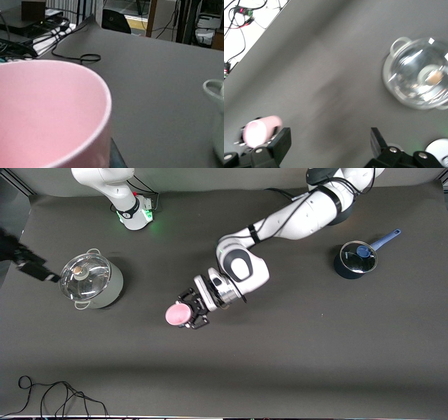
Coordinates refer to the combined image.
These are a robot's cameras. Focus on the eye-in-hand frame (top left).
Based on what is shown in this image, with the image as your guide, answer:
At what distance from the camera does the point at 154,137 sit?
2.184 ft

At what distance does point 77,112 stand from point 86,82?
0.016 m

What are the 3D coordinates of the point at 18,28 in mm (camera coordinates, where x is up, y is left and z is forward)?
(175, 301, 1014)

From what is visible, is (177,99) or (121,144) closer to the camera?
(121,144)

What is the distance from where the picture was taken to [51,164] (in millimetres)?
91

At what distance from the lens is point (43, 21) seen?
3.612ft

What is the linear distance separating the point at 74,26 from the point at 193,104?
56.4cm

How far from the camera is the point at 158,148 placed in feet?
2.095

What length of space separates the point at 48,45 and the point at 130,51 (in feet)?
0.851

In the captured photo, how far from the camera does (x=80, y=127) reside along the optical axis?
139 millimetres

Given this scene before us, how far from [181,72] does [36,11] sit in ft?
1.664

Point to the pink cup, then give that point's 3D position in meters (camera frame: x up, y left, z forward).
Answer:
[15, 148], at (-0.030, 0.045, 0.151)

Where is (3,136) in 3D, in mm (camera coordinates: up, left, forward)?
(-24, 49, 147)

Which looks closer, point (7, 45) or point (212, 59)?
point (7, 45)

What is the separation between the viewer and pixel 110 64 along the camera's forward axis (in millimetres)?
944

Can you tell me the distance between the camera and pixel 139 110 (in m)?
0.742

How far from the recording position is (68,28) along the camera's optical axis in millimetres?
1138

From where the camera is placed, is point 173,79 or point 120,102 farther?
point 173,79
